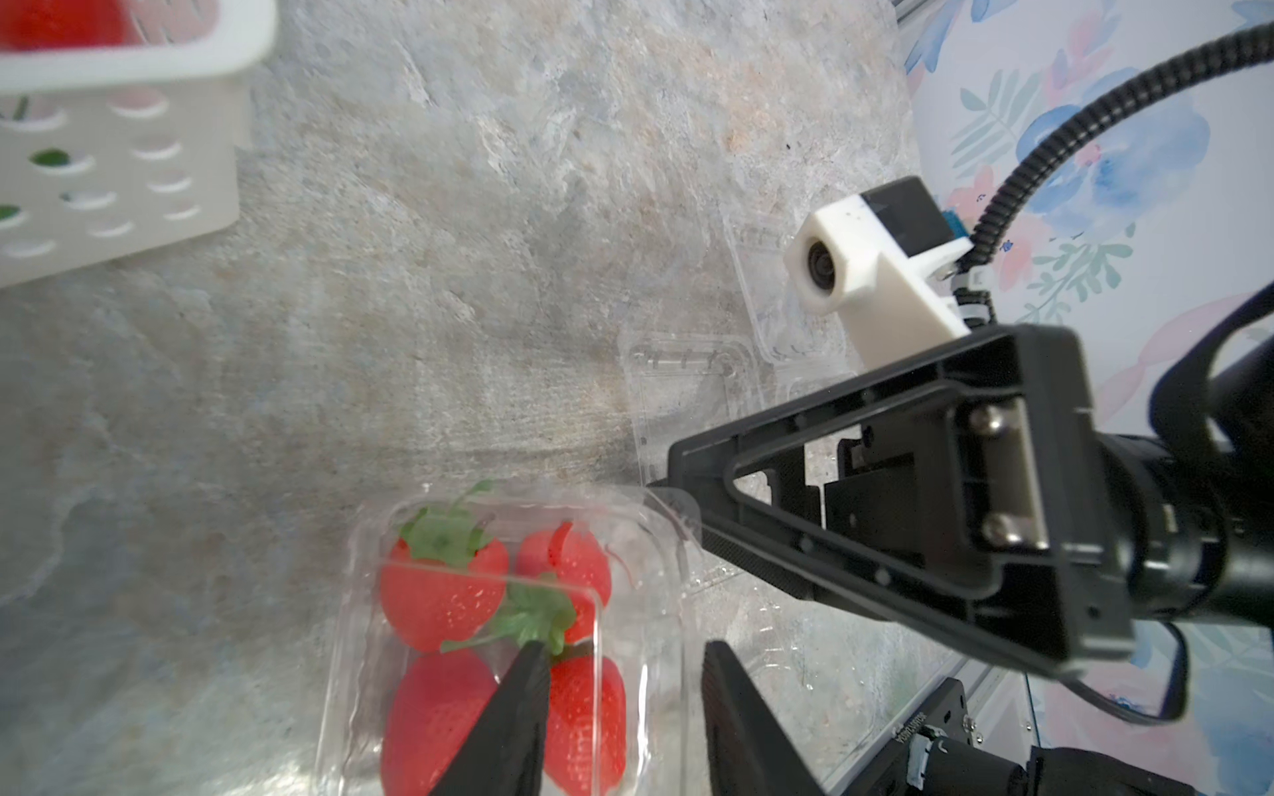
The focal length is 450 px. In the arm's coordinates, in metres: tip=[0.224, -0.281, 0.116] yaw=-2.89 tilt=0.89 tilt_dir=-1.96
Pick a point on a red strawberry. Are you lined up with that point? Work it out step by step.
Red strawberry: pixel (568, 739)
Where the gripper would land if it went straight down: (579, 636)
Error right in the picture ≈ -0.001 m
Error up in the picture ≈ -0.024 m
Picture right, in the arm's axes = (cos(yaw), sin(yaw)) = (cos(-2.89), sin(-2.89)) = (-0.969, -0.249)
Picture up, in the arm's axes = (-sin(yaw), cos(yaw)) = (0.249, -0.969)
Move = error right × picture right + error up × picture up = -0.001 × (-0.969, -0.249) + (-0.024) × (0.249, -0.969) = (-0.005, 0.024) m
Goal = tip + move = (0.224, -0.281) + (-0.005, 0.024) = (0.219, -0.257) m
Distance to move = √((-0.005)² + 0.024²) = 0.025 m
Lined up (within 0.02 m)? 0.025 ≥ 0.02, so no
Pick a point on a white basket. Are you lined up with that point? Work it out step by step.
White basket: pixel (117, 150)
Where the gripper would land if it went straight down: (579, 636)
Error right in the picture ≈ -0.099 m
Error up in the picture ≈ 0.098 m
Picture right, in the arm's axes = (cos(yaw), sin(yaw)) = (cos(-2.89), sin(-2.89)) = (-0.969, -0.249)
Picture up, in the arm's axes = (-sin(yaw), cos(yaw)) = (0.249, -0.969)
Move = error right × picture right + error up × picture up = -0.099 × (-0.969, -0.249) + 0.098 × (0.249, -0.969) = (0.120, -0.070) m
Goal = tip + move = (0.224, -0.281) + (0.120, -0.070) = (0.344, -0.351) m
Distance to move = √(0.120² + (-0.070)²) = 0.139 m
Lined up (within 0.02 m)? 0.139 ≥ 0.02, so no
